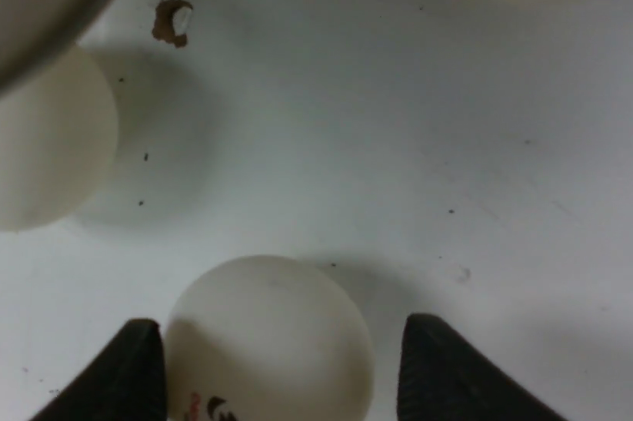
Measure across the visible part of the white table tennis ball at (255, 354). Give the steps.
True size ≈ 3.8 cm
Endpoints: (166, 354), (373, 354)
Size in pixels = 373 - 166 = 207 px
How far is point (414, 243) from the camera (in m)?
0.15
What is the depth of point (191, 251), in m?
0.15
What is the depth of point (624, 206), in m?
0.14
